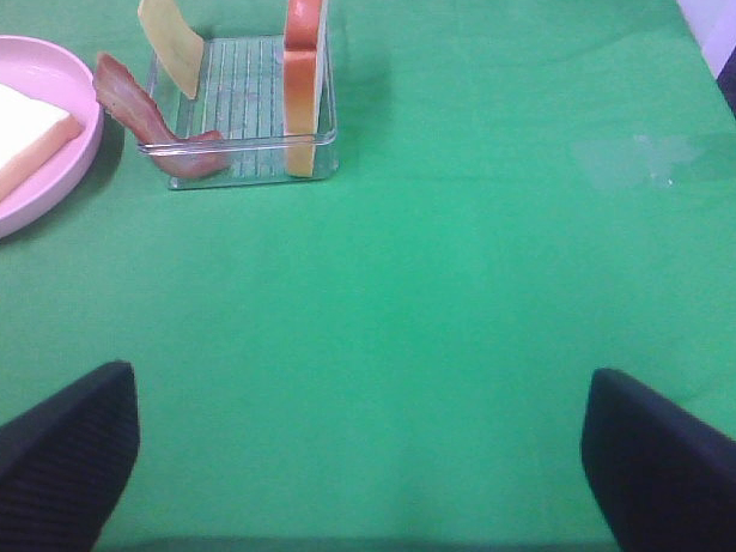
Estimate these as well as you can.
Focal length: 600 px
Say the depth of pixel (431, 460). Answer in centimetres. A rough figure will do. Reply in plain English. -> The camera is separated from pixel (431, 460) by 33 centimeters.
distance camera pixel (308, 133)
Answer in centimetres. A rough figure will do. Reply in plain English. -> Pixel (308, 133) is at a depth of 39 centimeters.
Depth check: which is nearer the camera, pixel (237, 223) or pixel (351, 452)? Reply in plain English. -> Pixel (237, 223) and pixel (351, 452) differ in depth, and the closer of them is pixel (351, 452).
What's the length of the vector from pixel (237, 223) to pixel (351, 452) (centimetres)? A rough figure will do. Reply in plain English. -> Pixel (351, 452) lies at a distance from pixel (237, 223) of about 17 centimeters.
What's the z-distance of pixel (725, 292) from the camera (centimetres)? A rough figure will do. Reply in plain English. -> In this image, the depth of pixel (725, 292) is roughly 38 centimeters.
